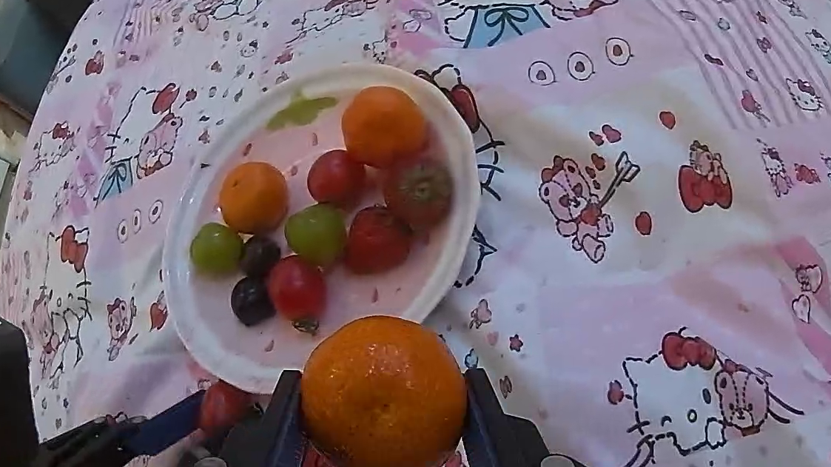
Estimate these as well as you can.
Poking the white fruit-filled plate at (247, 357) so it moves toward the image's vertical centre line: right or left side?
left
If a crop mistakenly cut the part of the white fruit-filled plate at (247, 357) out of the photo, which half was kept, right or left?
right
